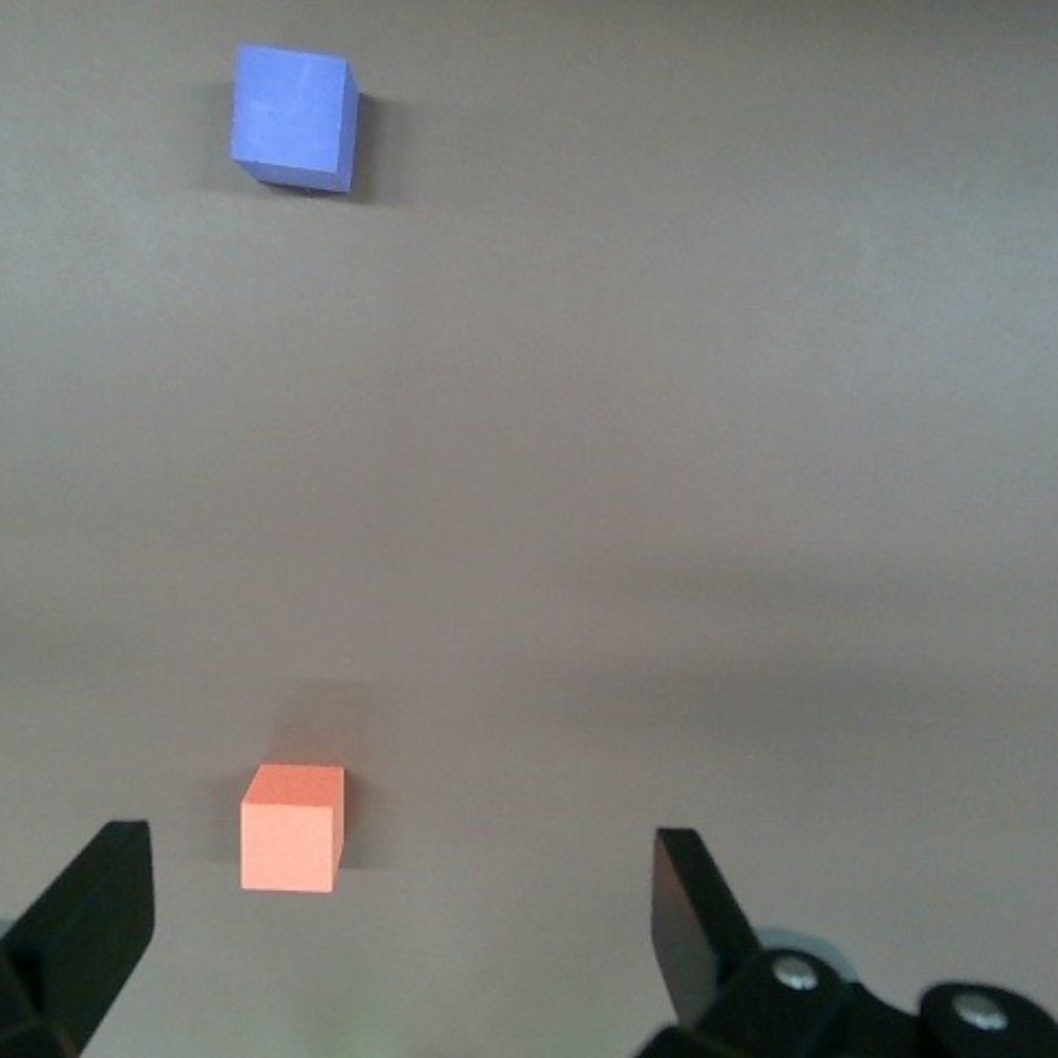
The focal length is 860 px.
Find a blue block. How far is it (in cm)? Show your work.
Position in the image: (296, 98)
Edges: (234, 112), (355, 124)
Size in pixels = sqrt((355 - 234)^2 + (124 - 112)^2) = 122 px
Physical size: about 6.6 cm
Distance from the camera = focal length * physical size / size in pixels = 860 * 6.6 / 122 = 46.5 cm
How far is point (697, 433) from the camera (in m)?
0.568
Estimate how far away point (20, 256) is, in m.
0.536
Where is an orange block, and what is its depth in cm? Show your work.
Position in the image: (292, 810)
Edges: (292, 765), (292, 891)
Size in pixels = 891 - 765 = 126 px
Physical size: about 8.3 cm
Distance from the camera = focal length * physical size / size in pixels = 860 * 8.3 / 126 = 56.7 cm
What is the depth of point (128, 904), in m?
0.142
